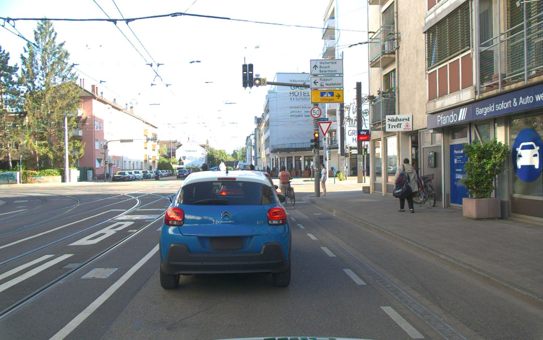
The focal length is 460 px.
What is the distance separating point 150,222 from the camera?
13132 millimetres

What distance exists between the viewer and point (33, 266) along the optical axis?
288 inches

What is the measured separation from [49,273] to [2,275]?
27.3 inches

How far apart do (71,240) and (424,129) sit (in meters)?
12.3

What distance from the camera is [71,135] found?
199ft

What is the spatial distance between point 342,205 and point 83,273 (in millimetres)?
11566

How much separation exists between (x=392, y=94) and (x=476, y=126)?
251 inches

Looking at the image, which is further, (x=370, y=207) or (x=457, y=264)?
(x=370, y=207)

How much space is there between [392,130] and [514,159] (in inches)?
268

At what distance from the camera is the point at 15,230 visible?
11837 millimetres

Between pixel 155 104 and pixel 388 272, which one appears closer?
pixel 388 272

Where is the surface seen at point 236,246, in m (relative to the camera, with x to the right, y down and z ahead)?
(-0.47, 0.90, 5.48)

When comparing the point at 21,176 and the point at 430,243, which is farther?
the point at 21,176

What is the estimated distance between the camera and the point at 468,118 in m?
12.5

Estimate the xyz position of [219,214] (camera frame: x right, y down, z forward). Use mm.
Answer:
(-680, 549, 5539)

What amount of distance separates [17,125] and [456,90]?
6160cm

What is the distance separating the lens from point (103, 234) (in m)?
10.8

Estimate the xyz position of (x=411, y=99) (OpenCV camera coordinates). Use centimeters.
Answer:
(527, -249, 1772)

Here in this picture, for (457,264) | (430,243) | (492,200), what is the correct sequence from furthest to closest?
(492,200), (430,243), (457,264)

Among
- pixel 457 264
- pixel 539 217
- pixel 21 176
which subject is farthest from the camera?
pixel 21 176

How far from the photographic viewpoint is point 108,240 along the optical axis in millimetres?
9871

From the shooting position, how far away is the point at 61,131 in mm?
62137

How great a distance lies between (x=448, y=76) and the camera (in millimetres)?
13270
